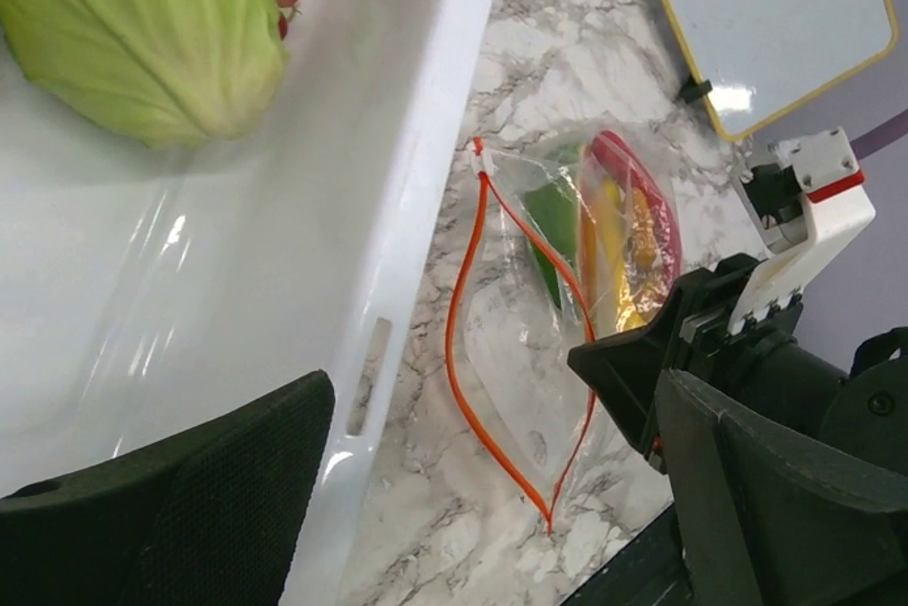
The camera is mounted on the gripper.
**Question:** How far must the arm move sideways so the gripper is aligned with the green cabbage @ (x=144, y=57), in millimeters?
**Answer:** Best guess: 127 mm left.

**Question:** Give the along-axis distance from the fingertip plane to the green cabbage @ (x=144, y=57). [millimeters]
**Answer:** Approx. 120 mm.

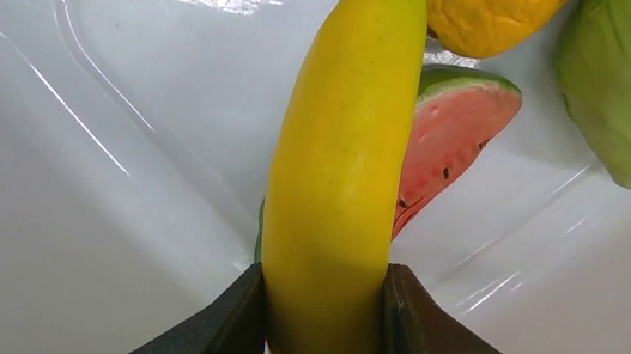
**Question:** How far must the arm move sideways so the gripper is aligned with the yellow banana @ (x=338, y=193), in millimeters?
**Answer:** Best guess: 4 mm right.

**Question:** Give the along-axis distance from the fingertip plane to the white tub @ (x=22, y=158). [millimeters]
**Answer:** Approx. 69 mm.

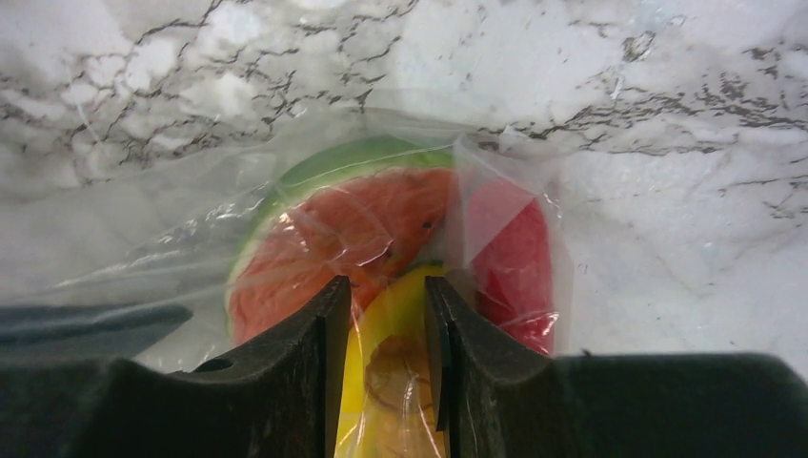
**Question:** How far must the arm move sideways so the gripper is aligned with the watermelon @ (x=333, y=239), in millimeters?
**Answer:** Best guess: 20 mm left.

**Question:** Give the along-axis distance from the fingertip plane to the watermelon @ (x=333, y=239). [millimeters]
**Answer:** Approx. 15 mm.

